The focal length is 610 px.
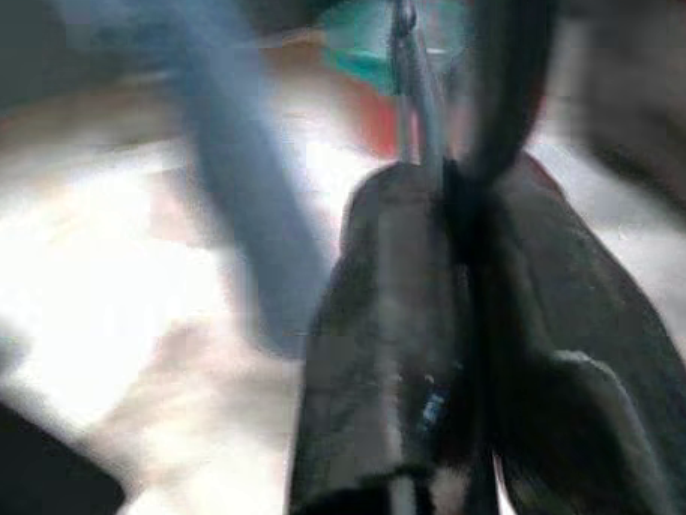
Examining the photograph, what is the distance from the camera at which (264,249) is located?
548mm

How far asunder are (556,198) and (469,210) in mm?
10

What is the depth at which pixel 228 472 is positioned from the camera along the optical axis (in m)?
0.781

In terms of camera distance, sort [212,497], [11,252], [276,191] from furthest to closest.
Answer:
1. [11,252]
2. [212,497]
3. [276,191]

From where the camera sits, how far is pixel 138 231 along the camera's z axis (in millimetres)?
1034

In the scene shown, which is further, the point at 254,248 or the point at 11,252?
the point at 11,252

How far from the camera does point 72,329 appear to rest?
92.1cm

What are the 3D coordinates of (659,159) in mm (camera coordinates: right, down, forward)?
(477, -146, 866)

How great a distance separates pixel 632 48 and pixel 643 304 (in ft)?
3.047

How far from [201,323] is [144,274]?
5.62 inches

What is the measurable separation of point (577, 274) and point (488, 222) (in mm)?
13

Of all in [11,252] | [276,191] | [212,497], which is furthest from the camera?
[11,252]

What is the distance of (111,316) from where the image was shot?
0.931 meters

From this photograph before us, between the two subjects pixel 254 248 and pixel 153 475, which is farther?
pixel 153 475

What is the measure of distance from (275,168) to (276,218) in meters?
0.052

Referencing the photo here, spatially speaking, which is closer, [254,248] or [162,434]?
[254,248]

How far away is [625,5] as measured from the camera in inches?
32.62

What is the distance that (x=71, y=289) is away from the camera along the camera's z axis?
96.7 cm

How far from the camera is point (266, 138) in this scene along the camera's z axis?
1.501 ft

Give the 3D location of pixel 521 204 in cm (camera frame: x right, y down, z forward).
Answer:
(2.0, -0.6, 6.7)

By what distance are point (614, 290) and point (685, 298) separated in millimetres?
912

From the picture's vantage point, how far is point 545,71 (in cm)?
5.8

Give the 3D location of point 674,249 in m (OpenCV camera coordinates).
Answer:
(0.513, -0.011, 0.900)
